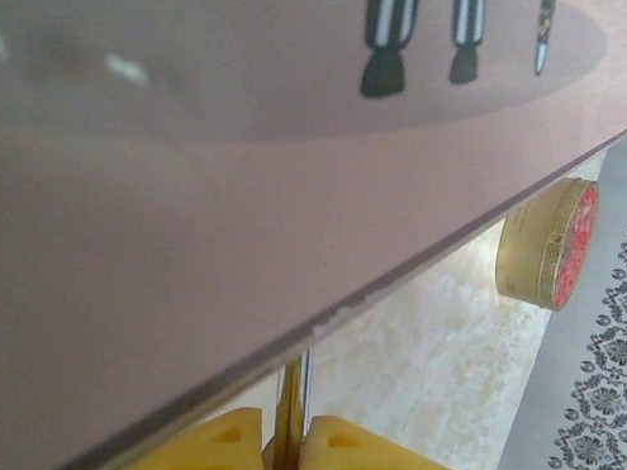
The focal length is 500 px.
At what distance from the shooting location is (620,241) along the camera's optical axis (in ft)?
2.089

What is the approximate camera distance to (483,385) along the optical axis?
0.422m

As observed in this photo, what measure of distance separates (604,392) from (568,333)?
0.248ft

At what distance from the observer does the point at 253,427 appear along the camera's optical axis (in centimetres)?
8.2

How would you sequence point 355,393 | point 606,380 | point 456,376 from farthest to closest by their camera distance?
1. point 606,380
2. point 456,376
3. point 355,393

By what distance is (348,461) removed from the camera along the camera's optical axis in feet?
0.235

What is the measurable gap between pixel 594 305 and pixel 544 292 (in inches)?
13.06

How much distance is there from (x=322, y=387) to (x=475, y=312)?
181mm

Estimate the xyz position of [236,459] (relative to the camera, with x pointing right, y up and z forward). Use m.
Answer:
(-0.011, -0.033, 0.071)

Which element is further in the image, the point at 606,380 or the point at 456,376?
the point at 606,380

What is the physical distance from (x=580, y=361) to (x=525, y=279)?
333 millimetres

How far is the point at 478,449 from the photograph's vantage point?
464 millimetres

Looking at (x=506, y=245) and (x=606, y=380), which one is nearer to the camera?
(x=506, y=245)

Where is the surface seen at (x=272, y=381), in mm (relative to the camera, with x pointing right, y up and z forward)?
(-15, -55, 183)

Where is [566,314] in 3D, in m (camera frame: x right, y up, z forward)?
(0.315, -0.100, 0.637)

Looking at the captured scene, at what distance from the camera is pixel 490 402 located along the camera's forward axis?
17.92 inches

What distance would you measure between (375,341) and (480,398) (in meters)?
0.229

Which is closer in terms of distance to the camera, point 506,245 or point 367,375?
point 367,375

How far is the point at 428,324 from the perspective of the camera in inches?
11.54

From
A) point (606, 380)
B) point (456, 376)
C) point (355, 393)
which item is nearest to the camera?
point (355, 393)

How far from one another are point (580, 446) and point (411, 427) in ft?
1.279

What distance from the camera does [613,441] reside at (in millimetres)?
571

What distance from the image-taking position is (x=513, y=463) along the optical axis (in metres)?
0.610
